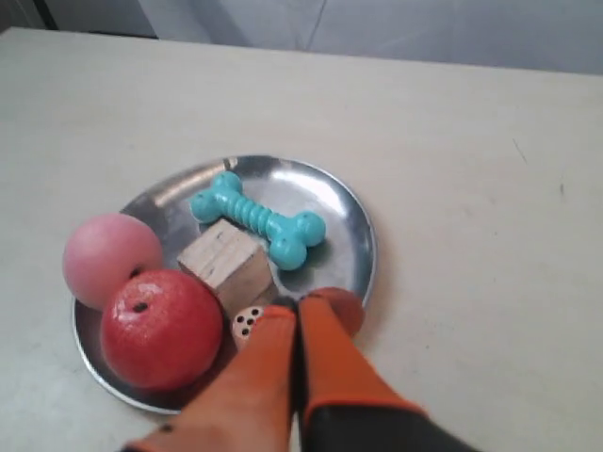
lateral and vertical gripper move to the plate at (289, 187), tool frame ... left 0.01 m; down 0.07 m
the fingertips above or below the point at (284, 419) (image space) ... above
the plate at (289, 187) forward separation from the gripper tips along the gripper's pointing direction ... 0.34 m
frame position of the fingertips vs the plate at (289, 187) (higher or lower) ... lower
